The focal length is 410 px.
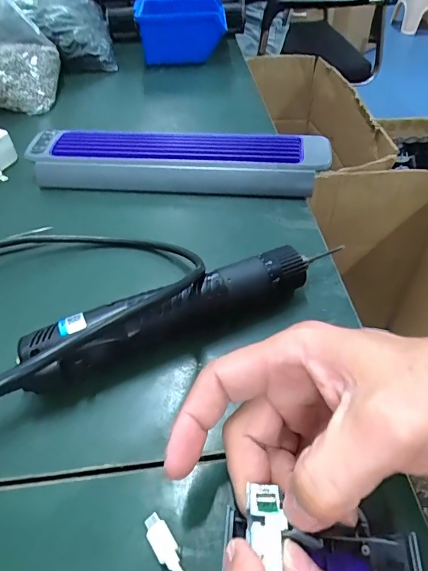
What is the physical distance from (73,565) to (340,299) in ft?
0.748

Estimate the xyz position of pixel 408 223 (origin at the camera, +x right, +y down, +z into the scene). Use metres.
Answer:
(0.415, -0.132, 0.864)

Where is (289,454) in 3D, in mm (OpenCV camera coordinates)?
(38, 84, 202)

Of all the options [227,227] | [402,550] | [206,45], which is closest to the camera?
[402,550]

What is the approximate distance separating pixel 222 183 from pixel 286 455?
25.8cm

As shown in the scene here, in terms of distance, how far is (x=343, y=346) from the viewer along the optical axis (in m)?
0.172

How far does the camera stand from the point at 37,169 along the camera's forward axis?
40.1 cm

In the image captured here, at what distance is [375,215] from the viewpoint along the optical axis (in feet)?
2.796

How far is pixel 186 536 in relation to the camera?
0.205 m

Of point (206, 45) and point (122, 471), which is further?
point (206, 45)

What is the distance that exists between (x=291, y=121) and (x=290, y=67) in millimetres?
147

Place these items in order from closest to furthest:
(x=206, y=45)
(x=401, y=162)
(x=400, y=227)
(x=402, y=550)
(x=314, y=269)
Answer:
1. (x=402, y=550)
2. (x=314, y=269)
3. (x=206, y=45)
4. (x=400, y=227)
5. (x=401, y=162)

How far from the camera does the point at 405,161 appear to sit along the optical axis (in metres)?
1.307

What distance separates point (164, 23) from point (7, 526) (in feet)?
2.009

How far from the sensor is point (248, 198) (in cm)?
38.5

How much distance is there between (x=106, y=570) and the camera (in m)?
0.196

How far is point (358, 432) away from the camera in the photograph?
14.0cm

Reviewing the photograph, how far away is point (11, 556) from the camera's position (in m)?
0.200

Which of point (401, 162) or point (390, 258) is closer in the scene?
point (390, 258)

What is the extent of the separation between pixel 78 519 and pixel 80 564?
2.0 cm

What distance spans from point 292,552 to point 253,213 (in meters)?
0.282

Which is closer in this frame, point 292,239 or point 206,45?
point 292,239

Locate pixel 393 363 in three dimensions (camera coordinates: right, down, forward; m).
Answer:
(0.069, 0.030, 0.156)
